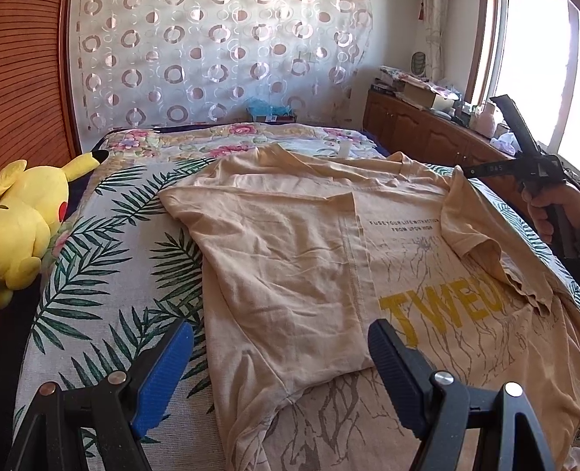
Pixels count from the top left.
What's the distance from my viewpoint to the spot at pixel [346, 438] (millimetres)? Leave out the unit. 108
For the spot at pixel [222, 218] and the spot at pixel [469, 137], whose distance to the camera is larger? spot at pixel [469, 137]
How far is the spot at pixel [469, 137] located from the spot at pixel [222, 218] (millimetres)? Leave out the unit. 1567
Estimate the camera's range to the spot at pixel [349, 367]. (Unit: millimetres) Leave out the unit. 131
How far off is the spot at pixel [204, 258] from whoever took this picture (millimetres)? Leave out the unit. 195
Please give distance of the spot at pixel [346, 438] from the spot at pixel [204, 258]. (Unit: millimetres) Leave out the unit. 155
